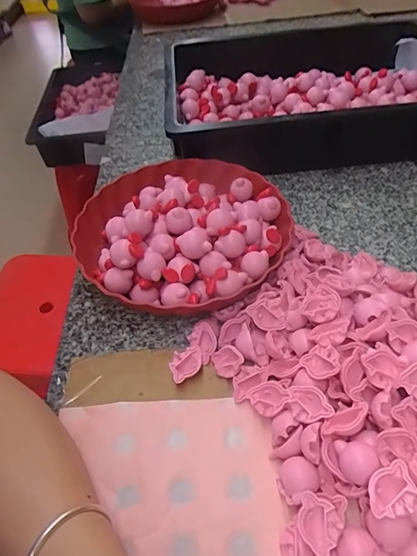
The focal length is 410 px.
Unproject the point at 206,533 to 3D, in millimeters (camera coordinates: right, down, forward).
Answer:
(-1, 185, 297)

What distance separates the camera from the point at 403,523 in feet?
0.898

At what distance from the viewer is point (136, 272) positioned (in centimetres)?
41.2

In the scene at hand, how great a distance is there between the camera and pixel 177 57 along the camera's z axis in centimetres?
65.7

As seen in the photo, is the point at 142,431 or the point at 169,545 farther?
the point at 142,431

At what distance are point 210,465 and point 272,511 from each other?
5.8 centimetres

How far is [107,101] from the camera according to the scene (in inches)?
42.65

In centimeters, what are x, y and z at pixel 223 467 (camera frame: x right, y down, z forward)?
(1.2, 15.1, 32.7)

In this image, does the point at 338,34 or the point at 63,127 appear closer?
the point at 338,34

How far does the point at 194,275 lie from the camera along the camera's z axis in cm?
41.5

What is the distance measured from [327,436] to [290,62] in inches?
23.96

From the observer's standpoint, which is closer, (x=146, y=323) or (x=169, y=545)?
(x=169, y=545)

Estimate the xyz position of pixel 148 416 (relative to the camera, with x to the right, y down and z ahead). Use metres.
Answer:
(-0.051, 0.120, 0.355)

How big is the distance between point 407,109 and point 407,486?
0.464 meters

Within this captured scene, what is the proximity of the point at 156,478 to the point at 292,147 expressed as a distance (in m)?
0.422

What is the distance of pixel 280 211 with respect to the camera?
47.1cm

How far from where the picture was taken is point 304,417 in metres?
0.315

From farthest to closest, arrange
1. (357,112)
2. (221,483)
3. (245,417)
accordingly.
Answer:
(357,112) → (245,417) → (221,483)

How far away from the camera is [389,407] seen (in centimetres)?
28.9

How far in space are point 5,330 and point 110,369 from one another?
18.50 inches

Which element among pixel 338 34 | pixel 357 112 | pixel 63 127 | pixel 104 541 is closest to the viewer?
pixel 104 541

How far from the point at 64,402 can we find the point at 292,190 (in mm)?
387

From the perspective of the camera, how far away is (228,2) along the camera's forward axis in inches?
40.29
